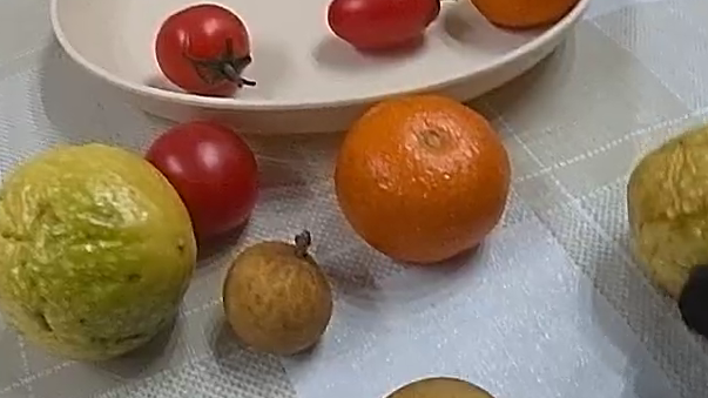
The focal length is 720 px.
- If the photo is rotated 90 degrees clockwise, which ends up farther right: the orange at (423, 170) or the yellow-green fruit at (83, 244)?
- the orange
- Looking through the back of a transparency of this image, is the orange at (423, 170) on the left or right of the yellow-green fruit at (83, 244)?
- left
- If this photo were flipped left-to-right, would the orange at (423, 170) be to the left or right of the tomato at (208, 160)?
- left
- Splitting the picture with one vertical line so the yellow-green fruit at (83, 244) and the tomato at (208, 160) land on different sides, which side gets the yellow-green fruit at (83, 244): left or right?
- left
